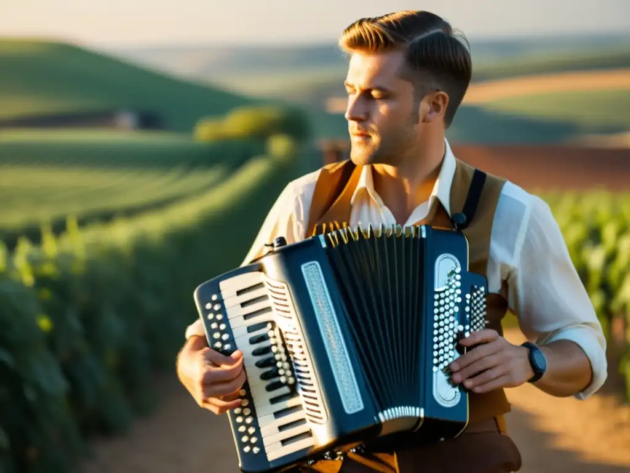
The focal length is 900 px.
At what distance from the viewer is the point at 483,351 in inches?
82.4

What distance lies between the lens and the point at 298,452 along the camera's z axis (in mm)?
2066

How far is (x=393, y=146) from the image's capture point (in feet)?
7.40

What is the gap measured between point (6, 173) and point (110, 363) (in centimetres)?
2708

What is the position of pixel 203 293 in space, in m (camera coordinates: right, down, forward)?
(-0.26, 0.14, 2.15)

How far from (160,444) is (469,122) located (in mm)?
36124

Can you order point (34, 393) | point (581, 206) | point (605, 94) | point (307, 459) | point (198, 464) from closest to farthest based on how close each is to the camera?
point (307, 459), point (34, 393), point (198, 464), point (581, 206), point (605, 94)

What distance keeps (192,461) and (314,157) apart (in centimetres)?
2524

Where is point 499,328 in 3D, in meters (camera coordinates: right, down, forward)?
(0.48, 0.24, 2.34)

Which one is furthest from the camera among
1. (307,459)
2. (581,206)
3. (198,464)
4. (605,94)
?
(605,94)

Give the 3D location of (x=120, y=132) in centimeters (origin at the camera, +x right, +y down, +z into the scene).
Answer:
(-1262, -676, 5844)

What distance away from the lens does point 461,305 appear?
2127 mm

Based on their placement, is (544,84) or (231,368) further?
(544,84)

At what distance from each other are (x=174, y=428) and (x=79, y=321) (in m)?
1.28

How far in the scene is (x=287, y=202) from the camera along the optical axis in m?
2.40

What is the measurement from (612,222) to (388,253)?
4662 millimetres

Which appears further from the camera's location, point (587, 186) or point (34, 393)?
point (587, 186)

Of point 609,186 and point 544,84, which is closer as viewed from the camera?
point 609,186

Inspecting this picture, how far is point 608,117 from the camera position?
26.2 metres

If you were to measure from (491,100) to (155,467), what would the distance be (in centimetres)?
2496

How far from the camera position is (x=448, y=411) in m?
2.06

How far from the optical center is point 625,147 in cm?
1875

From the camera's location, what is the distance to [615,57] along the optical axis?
2553cm
